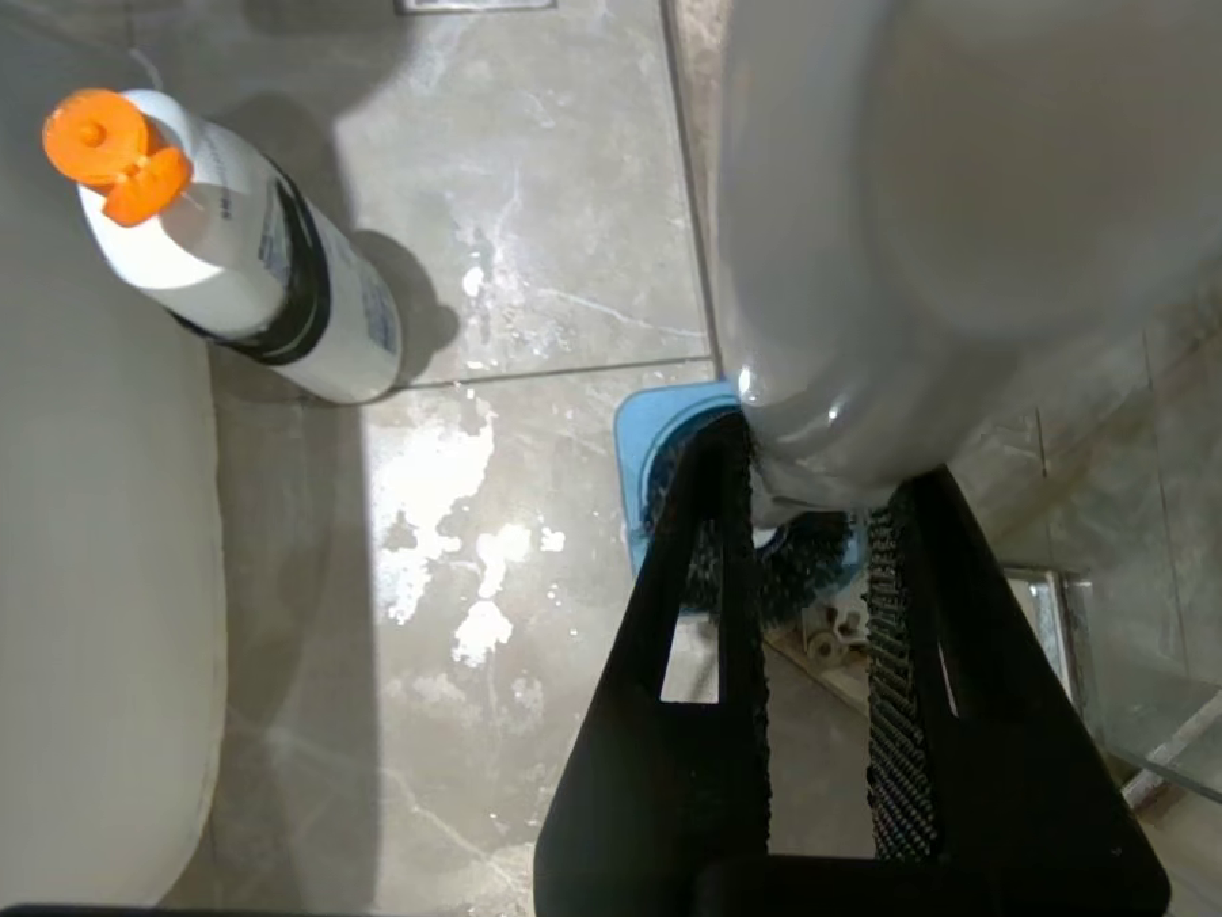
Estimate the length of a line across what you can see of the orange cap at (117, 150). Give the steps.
True size ≈ 2.9 cm
Opposite edges: (84, 185), (147, 120)
Size in the image = sqrt((147 - 84)^2 + (185 - 120)^2) = 91 px
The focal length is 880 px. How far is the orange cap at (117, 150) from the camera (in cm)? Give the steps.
Depth = focal length * true size / size in the image = 880 * 2.9 / 91 = 28.0 cm
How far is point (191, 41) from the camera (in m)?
0.532
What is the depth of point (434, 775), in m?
0.530
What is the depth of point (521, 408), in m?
0.546
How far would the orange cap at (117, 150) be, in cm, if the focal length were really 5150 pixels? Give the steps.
Depth = focal length * true size / size in the image = 5150 * 2.9 / 91 = 164.1 cm
